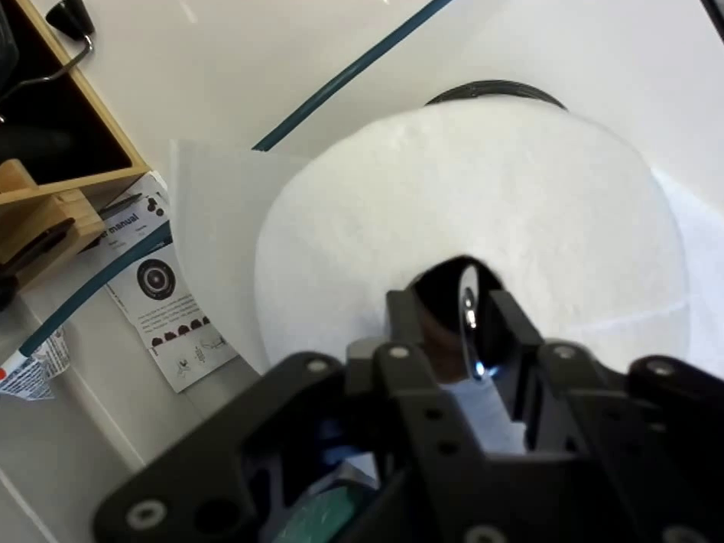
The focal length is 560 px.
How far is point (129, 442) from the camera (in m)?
0.54
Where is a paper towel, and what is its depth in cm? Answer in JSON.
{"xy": [496, 180], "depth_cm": 17.4}
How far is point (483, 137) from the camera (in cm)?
17.4
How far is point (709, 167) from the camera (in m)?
0.45
